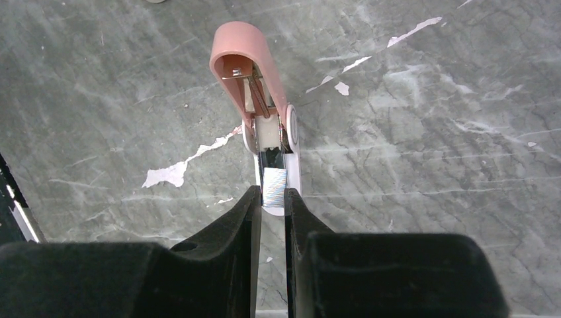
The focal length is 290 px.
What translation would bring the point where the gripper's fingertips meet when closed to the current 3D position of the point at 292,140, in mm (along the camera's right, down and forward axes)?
(10, -28, 6)

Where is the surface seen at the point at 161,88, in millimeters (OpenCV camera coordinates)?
(-83, -46, 192)

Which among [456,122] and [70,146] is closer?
[456,122]

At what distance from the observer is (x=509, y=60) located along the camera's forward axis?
5.94 inches

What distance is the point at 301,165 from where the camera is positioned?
179 mm

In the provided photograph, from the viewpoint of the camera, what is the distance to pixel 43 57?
0.684ft

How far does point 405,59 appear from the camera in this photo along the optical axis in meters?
0.16

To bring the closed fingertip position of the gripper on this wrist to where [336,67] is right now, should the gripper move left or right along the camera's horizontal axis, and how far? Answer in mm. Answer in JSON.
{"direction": "right", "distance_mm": 36}

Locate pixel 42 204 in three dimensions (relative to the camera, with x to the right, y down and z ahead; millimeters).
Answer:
(-191, 37, 223)

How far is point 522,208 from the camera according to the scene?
157mm

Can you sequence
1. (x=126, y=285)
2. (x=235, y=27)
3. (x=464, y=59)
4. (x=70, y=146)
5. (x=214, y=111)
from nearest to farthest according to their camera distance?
(x=126, y=285) → (x=235, y=27) → (x=464, y=59) → (x=214, y=111) → (x=70, y=146)

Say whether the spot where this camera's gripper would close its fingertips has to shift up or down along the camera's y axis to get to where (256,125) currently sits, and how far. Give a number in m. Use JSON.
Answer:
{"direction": "up", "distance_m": 0.035}

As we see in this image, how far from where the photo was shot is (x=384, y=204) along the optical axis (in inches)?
6.75

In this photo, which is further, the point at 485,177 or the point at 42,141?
the point at 42,141

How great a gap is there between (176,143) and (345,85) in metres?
0.12

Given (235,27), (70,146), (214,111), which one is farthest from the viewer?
(70,146)

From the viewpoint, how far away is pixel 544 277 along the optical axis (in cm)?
15.9

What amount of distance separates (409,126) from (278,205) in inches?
3.44

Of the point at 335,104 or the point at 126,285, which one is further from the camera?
the point at 335,104

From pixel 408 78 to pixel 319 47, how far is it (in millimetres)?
54

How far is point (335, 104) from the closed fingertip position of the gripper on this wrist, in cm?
6.5

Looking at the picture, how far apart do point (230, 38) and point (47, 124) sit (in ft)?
0.64

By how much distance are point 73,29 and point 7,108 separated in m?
0.09

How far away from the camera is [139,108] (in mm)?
197

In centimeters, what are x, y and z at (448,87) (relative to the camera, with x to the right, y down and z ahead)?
(9.0, -3.9, 15.8)

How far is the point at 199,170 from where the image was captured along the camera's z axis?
0.633ft
